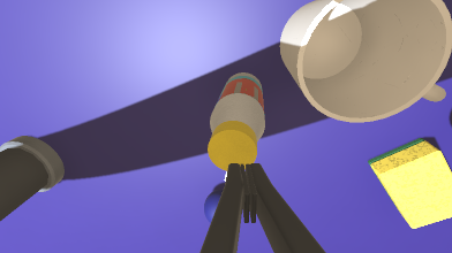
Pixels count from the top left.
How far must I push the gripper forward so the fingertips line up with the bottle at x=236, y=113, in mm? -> About 49 millimetres
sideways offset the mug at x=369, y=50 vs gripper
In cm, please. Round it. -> Right 12 centimetres
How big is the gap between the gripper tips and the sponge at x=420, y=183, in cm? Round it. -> About 24 centimetres
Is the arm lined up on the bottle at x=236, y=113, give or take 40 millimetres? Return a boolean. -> True
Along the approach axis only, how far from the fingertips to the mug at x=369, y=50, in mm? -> About 106 millimetres
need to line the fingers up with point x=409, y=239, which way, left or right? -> Right
